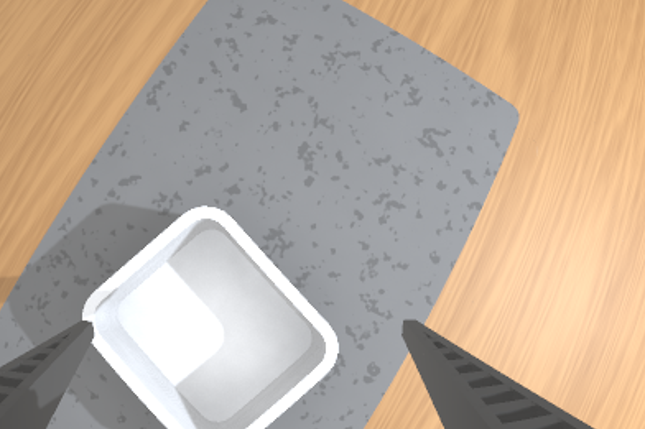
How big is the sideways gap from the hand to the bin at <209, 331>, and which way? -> 2.7 centimeters to the left
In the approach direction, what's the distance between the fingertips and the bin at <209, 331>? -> 13.5 centimeters
